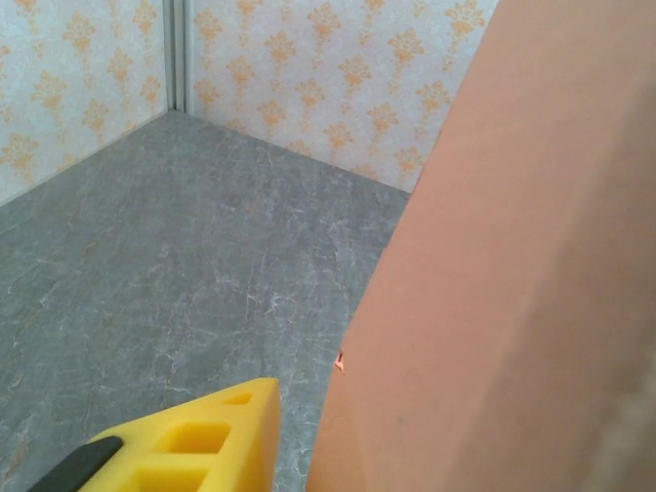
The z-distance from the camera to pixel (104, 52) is 61.7 cm.
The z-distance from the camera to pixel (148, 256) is 49.7 cm.
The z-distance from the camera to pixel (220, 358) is 41.8 cm.
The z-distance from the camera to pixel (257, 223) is 58.9 cm.
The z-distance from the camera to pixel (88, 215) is 52.9 cm.
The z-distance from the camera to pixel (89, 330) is 40.8 cm.
